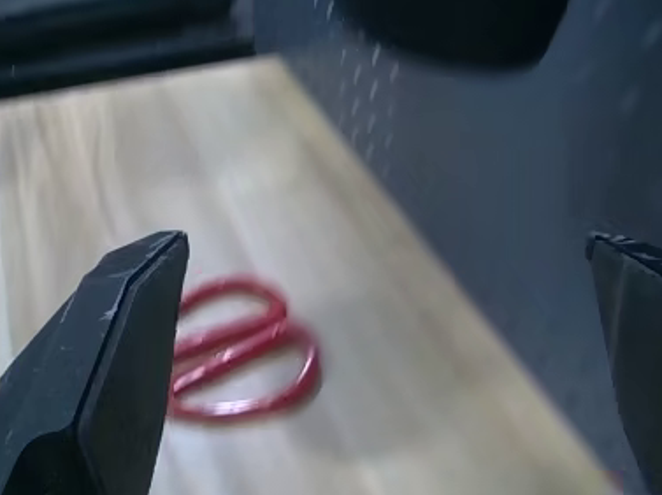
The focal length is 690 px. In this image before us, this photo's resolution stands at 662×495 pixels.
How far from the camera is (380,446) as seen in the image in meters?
0.320

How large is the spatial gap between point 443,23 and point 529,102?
14.2 centimetres

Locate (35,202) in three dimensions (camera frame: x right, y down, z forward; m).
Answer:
(-0.187, -0.029, 0.441)

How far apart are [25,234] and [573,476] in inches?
12.93

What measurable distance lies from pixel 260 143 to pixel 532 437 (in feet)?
0.925

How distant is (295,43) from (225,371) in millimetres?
298

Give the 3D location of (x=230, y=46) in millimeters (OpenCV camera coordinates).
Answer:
(-125, -253, 865)

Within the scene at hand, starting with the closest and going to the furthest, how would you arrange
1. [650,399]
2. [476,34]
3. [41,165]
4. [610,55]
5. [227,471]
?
[650,399] → [476,34] → [610,55] → [227,471] → [41,165]

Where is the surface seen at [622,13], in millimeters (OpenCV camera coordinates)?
(100, -81, 234)

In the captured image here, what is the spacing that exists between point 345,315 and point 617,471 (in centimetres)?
15.2

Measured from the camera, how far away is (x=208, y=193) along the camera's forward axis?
1.497ft

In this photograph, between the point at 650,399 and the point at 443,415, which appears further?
the point at 443,415

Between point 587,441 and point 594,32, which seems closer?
point 594,32

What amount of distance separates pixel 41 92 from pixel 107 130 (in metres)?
0.352

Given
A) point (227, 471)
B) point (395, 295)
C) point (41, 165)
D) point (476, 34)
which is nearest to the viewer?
point (476, 34)

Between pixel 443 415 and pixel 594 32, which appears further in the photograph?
pixel 443 415

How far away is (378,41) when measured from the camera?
0.176 meters

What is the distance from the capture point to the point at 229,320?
0.377m

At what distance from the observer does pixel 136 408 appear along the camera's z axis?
10.3 cm

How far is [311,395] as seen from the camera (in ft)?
1.116

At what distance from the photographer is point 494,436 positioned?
1.061 ft

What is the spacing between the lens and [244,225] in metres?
0.435

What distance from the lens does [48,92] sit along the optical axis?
80.4 cm
